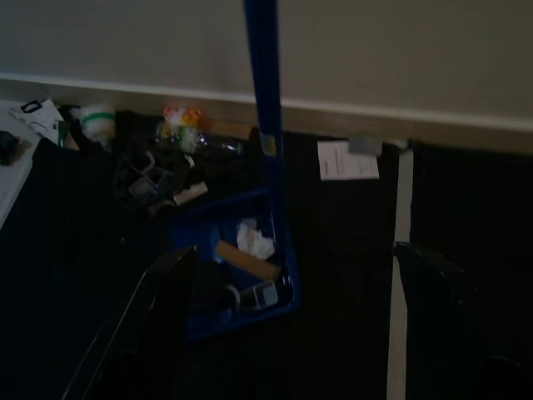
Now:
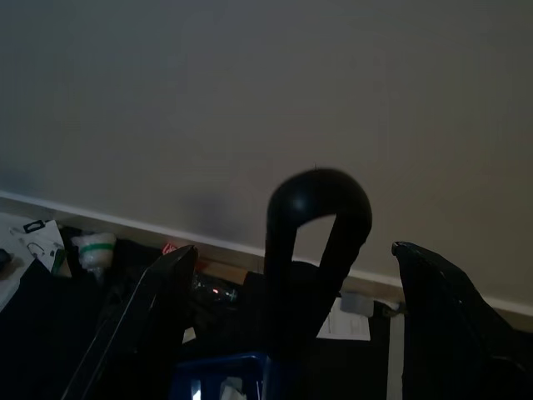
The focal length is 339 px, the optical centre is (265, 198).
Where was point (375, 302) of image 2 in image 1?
[383, 143]
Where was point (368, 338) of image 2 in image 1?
[377, 176]
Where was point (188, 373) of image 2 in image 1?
[203, 219]
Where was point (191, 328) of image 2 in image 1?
[202, 183]
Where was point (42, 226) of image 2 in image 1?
[39, 106]
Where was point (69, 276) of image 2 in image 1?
[77, 149]
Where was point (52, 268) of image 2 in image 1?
[59, 141]
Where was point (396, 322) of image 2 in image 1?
[404, 159]
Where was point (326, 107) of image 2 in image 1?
out of view
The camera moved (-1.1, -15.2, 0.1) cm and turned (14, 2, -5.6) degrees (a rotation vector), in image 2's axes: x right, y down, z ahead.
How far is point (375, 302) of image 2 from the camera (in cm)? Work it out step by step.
Same point in image 1: (383, 143)
Lens distortion: small
Without the rotation = (383, 143) rotated by (-14, -2, 5.6) degrees = (370, 237)
Parallax in y = 237 − 302 = -65 px
Pixels from centre = 237 − 198 = 39 px
Depth = (focal length × move down − pixels from centre × move ahead) ÷ parallax = (339 × (-15.2) − 39 × 0.1) ÷ (-65) = (-5152.8 − 3.9) ÷ (-65) = -5156.7 ÷ (-65) = 79.3 cm
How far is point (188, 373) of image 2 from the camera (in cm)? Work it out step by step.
Same point in image 1: (203, 219)
Lens distortion: small
Without the rotation = (203, 219) rotated by (-14, -2, 5.6) degrees = (182, 298)
Parallax in y = 298 − 373 = -75 px
Pixels from centre = 298 − 198 = 100 px
Depth = (focal length × move down − pixels from centre × move ahead) ÷ parallax = (339 × (-15.2) − 100 × 0.1) ÷ (-75) = (-5152.8 − 10) ÷ (-75) = -5162.8 ÷ (-75) = 68.8 cm
